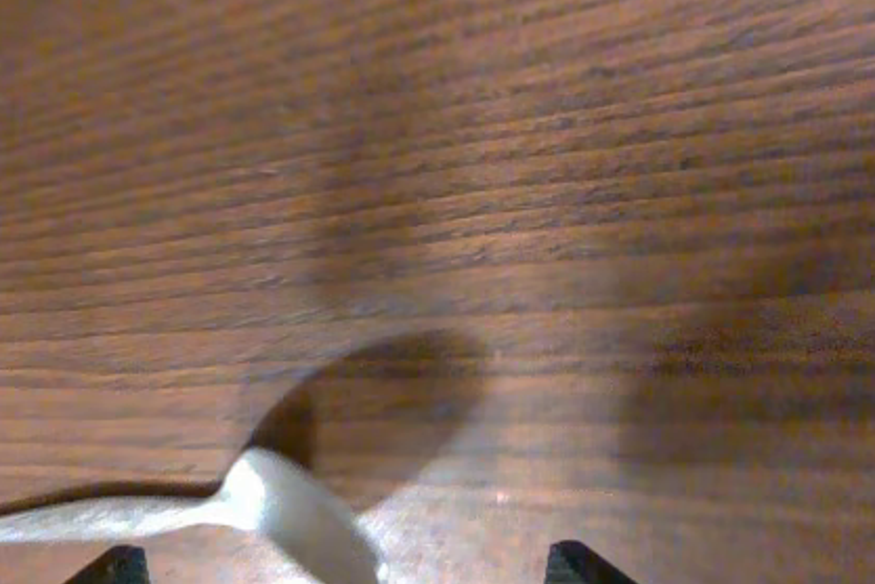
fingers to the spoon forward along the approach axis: 33 millimetres.
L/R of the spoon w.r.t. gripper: Left.
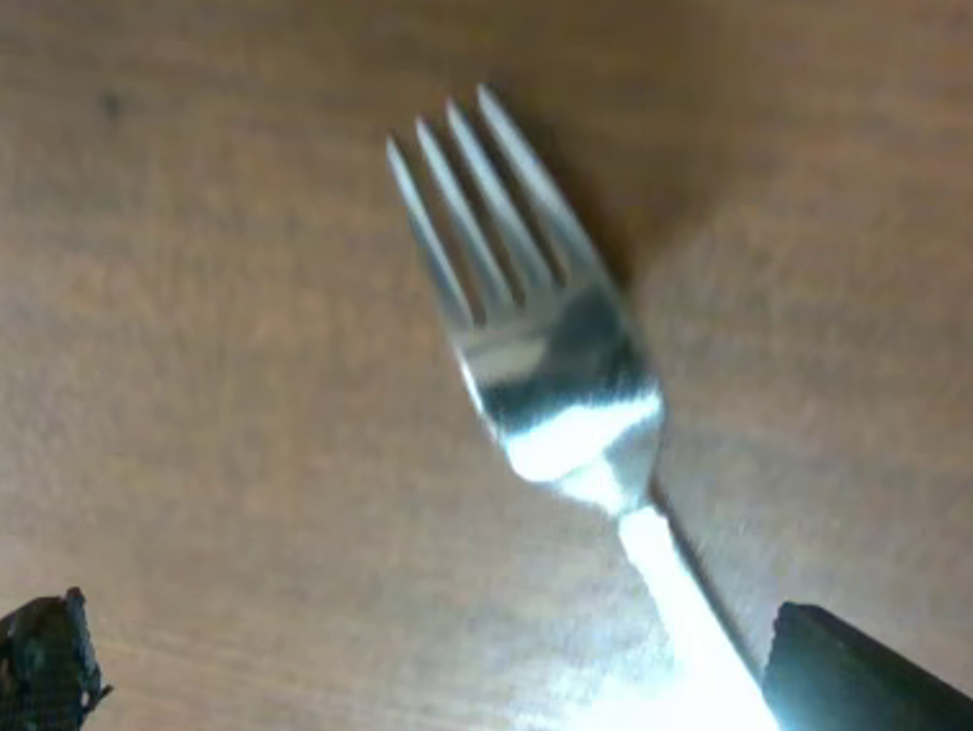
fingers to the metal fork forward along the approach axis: 55 millimetres.
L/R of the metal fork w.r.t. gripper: Right.
